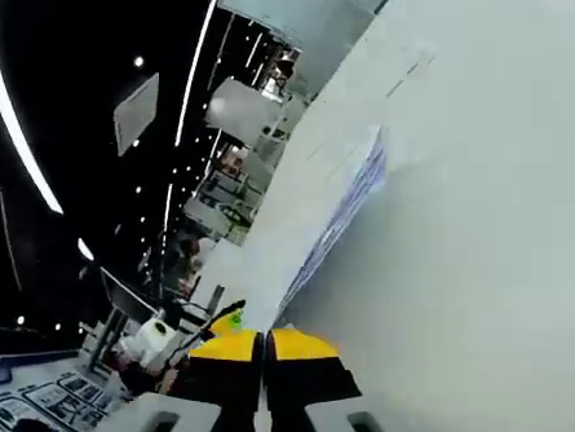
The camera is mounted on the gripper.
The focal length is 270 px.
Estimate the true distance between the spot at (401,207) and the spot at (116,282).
My estimate is 89.6 cm.

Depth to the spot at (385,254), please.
Close to 18.0 cm.

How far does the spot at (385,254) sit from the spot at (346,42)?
My estimate is 98.3 cm.

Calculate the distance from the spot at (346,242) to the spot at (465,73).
Around 18.5 cm, point to point.

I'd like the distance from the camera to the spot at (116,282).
It's roughly 76.1 cm from the lens.

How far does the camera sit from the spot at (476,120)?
Its depth is about 14.1 cm.

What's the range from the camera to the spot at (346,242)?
Maybe 24.3 cm.

